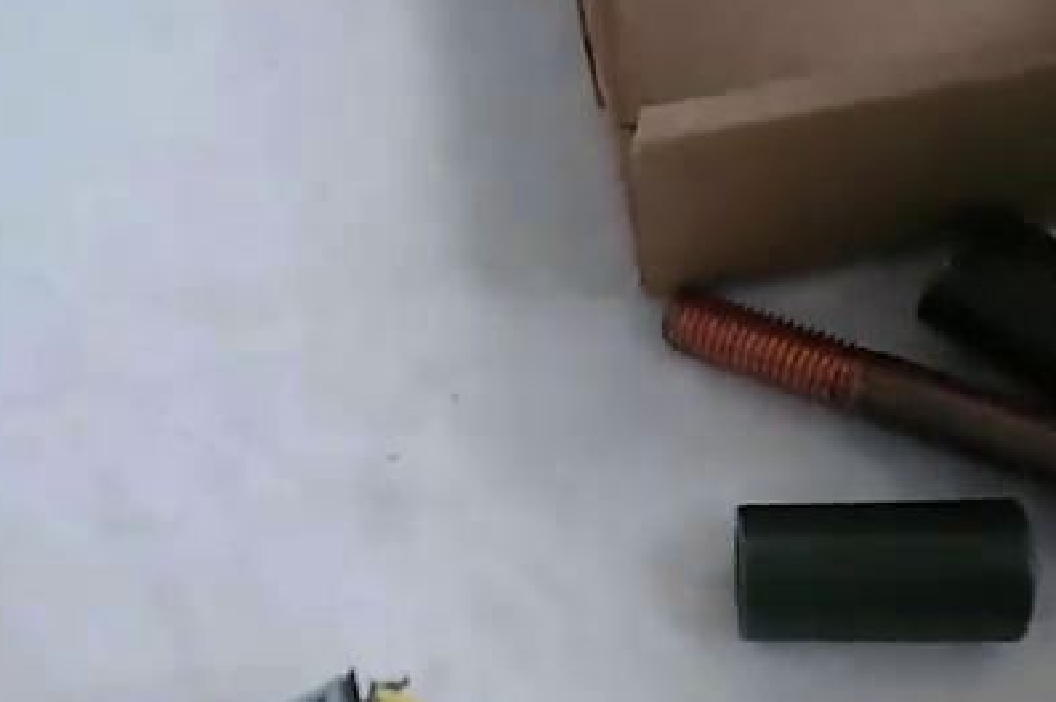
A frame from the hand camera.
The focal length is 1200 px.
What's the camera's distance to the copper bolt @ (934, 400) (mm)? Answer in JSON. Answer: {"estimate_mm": 162}
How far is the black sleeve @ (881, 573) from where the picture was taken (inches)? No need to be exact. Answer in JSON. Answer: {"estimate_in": 6}
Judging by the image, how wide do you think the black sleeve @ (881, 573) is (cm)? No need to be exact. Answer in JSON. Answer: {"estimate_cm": 2}
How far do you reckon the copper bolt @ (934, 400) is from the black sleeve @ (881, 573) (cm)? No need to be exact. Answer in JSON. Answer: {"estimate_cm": 3}
